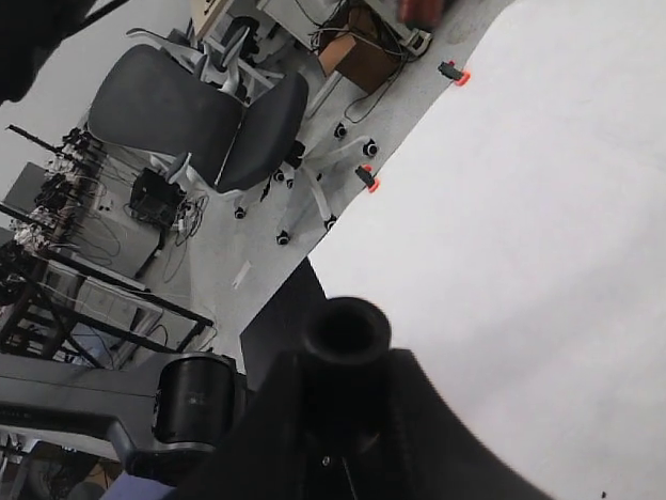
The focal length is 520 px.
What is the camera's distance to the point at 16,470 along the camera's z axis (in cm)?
284.0

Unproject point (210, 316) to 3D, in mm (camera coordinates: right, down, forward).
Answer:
(-639, 348, 2795)

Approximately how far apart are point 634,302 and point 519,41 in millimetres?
349

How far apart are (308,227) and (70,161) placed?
8.425 feet

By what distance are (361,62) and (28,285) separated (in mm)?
1698

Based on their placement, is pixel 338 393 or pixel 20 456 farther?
pixel 20 456

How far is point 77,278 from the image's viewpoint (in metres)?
2.502

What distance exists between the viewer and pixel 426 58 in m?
2.295

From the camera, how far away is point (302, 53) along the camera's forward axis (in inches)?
139.00

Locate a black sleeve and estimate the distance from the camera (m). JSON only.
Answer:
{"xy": [347, 333], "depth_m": 0.107}

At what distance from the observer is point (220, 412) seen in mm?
438

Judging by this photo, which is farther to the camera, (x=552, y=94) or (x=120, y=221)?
(x=120, y=221)

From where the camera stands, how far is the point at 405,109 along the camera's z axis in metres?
2.242

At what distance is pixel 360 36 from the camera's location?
2360 millimetres

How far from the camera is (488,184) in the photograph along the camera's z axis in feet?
1.666

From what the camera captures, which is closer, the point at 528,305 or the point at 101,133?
the point at 528,305

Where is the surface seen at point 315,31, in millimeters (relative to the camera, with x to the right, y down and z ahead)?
(-95, -1173, 2810)
